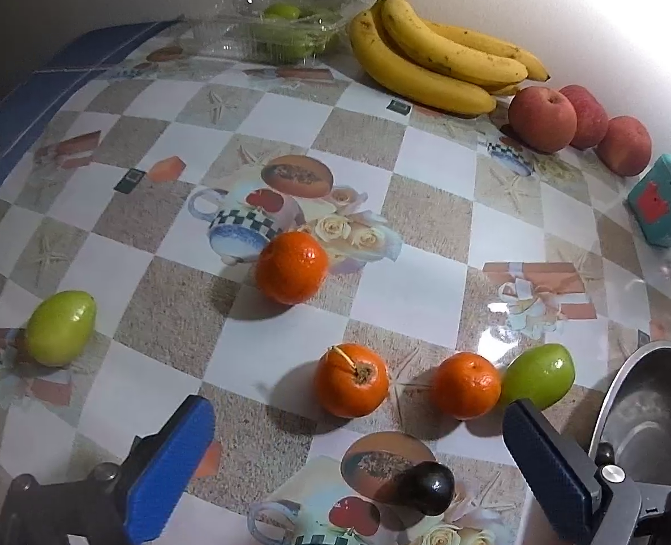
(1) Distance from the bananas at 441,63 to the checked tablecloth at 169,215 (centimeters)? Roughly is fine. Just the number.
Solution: 27
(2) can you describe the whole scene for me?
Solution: a table with a patterned, checked cloth has orange and green fruits scattered across it, plus a dark round one near the gripper. bananas, reddish round fruits and a clear plastic container sit toward the back by a pale wall. part of a shiny metal container shows at the right edge.
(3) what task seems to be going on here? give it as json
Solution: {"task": "picking up fruit from a table", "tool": "two-fingered gripper"}
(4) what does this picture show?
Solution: a robot gripper reaching over a checked tablecloth with various fruits spread out on it.
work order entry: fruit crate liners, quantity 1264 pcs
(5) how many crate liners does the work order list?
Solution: 1264 pcs
